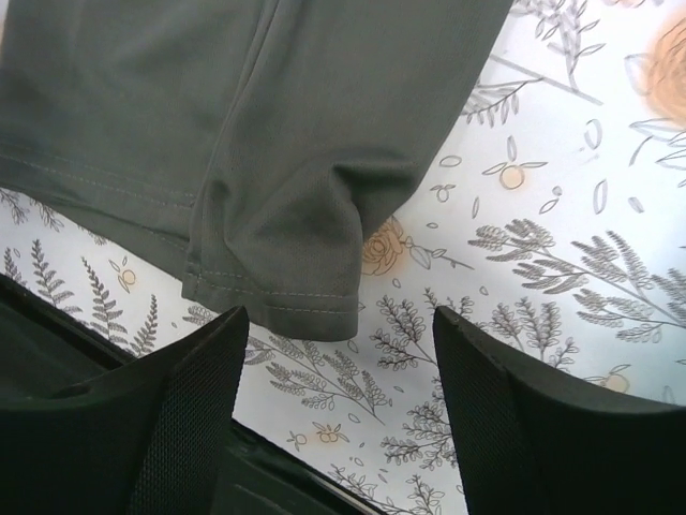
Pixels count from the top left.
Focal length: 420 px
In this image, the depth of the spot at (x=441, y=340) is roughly 14 centimeters.
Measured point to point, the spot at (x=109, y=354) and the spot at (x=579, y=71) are 26 centimeters apart.
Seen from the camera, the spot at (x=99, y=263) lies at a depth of 21 centimeters.
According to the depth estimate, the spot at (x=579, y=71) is 16 centimeters from the camera.
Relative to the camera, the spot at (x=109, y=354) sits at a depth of 22 centimeters.
